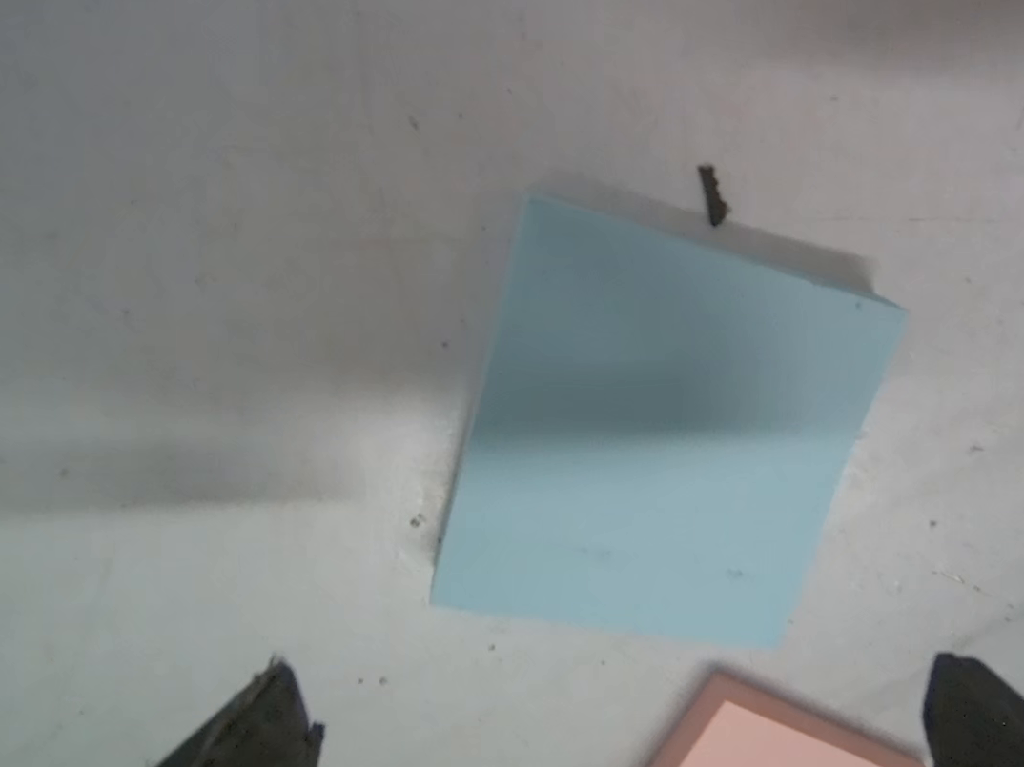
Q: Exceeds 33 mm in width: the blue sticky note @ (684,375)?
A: yep
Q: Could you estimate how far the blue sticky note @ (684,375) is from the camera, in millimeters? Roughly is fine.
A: 127
